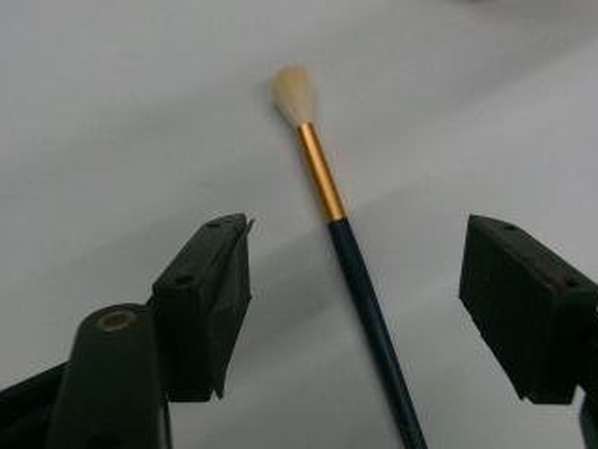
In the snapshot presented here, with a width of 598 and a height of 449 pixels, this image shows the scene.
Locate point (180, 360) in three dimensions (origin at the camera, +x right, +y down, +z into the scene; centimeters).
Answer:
(-2.1, 2.4, 7.2)

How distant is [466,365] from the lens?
139 mm

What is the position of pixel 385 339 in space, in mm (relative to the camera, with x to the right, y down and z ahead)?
(30, 39, 136)

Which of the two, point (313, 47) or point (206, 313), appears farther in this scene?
point (313, 47)

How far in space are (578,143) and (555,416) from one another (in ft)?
0.33

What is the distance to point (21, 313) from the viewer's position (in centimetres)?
13.8

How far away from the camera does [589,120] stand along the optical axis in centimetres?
15.2

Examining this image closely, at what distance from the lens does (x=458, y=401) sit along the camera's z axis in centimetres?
13.7

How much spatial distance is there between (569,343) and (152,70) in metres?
0.15

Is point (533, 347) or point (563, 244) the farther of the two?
point (563, 244)

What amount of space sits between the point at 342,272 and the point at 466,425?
0.07 meters

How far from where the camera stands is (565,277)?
0.224 feet

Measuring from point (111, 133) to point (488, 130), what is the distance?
0.14m

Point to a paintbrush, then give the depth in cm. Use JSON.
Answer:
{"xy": [322, 173], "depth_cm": 14.2}

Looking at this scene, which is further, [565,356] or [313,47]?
[313,47]

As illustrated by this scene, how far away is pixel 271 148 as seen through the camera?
0.15 metres

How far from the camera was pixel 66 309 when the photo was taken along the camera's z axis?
0.14m

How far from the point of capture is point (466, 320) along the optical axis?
141mm
